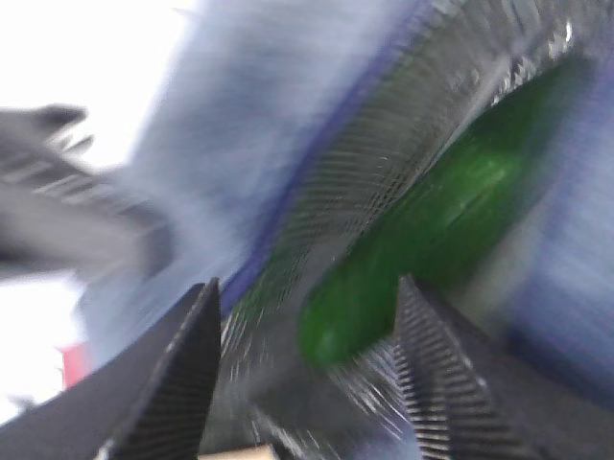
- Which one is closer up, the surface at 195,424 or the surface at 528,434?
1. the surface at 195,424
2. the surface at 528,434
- 2.
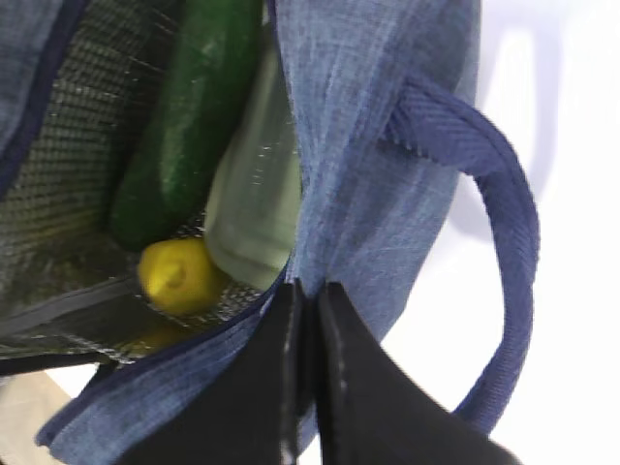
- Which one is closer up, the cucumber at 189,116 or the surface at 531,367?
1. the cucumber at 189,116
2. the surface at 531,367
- 1.
